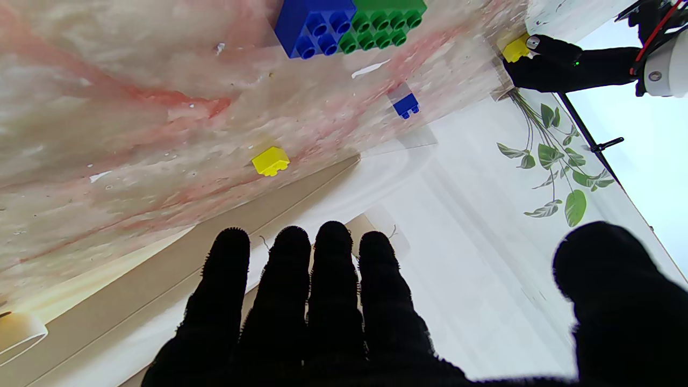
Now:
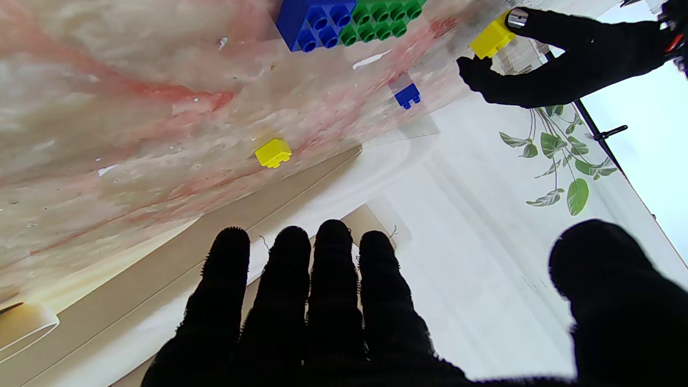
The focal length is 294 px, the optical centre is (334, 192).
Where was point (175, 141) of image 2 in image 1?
[170, 147]
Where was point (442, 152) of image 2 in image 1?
[440, 162]
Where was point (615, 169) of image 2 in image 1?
[612, 180]
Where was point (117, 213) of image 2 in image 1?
[110, 221]
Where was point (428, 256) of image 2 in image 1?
[426, 266]
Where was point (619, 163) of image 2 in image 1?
[616, 175]
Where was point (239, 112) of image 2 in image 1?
[237, 119]
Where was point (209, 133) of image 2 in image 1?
[206, 139]
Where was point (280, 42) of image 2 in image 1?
[278, 49]
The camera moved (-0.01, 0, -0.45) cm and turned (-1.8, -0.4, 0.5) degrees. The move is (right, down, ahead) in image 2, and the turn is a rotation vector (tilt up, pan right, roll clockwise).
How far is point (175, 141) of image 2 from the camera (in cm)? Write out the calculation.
In image 1: (170, 147)
Lens distortion: small
Without the rotation = (170, 147) rotated by (1.8, 0.4, -0.5) degrees = (171, 139)
Disparity in x = 171 − 175 = -4 px, too small to triangulate
Depth by eye ≈ 22.8 cm
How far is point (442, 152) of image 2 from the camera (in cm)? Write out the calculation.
In image 1: (440, 162)
Lens distortion: small
Without the rotation = (440, 162) rotated by (1.8, 0.4, -0.5) degrees = (442, 152)
Disparity in x = 442 − 442 = 0 px, too small to triangulate
Depth by eye ≈ 74.4 cm
